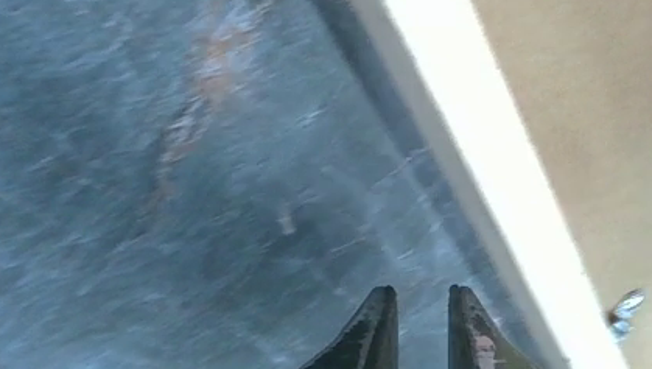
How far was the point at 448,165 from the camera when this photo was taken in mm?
152

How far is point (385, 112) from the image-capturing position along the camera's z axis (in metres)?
0.144

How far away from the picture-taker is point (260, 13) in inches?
5.03

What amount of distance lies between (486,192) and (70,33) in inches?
3.48

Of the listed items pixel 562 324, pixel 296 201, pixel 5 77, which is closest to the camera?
pixel 5 77

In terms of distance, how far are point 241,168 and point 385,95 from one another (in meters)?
0.033

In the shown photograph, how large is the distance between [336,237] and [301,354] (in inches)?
1.24

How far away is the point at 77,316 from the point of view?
14.0 centimetres

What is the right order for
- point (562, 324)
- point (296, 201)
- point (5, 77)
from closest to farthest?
1. point (5, 77)
2. point (296, 201)
3. point (562, 324)

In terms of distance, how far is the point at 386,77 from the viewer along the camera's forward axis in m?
0.141

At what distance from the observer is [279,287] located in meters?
0.153

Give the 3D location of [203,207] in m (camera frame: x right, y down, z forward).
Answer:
(-0.024, 0.005, 0.139)

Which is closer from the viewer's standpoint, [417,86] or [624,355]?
[417,86]

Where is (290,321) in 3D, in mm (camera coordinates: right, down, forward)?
(-8, 32, 158)

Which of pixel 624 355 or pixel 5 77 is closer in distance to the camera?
pixel 5 77

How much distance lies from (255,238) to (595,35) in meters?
0.088

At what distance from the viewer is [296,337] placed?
6.30 inches

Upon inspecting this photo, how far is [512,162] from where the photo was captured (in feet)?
0.496

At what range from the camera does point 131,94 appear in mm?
126

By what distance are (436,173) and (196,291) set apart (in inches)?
2.31

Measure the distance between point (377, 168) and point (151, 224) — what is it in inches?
1.88

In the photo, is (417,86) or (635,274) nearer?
(417,86)

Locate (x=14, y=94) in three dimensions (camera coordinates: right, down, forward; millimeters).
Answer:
(-50, -15, 120)
